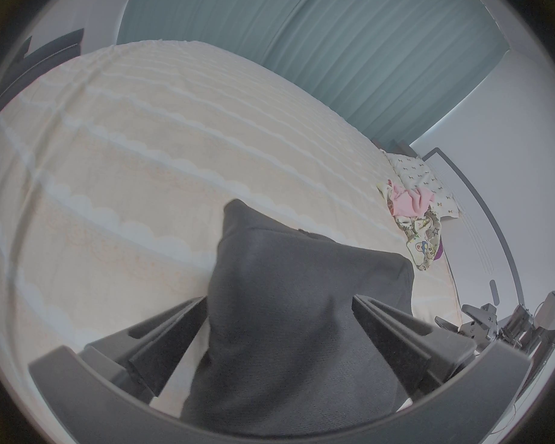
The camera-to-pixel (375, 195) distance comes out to 14.8 inches.
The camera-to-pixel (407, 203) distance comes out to 14.5 inches.
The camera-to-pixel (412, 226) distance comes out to 14.3 inches.
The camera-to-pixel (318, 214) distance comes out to 7.7 inches.
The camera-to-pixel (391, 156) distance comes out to 41.3 inches.
